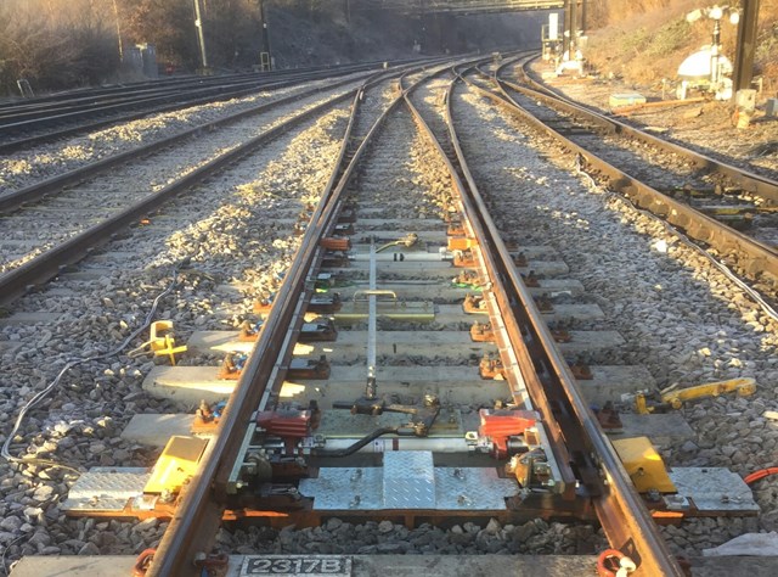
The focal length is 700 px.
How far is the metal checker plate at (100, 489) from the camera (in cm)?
280.3
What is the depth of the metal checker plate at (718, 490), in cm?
280.1
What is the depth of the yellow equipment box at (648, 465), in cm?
271.3
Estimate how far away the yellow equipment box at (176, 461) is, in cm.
266.0
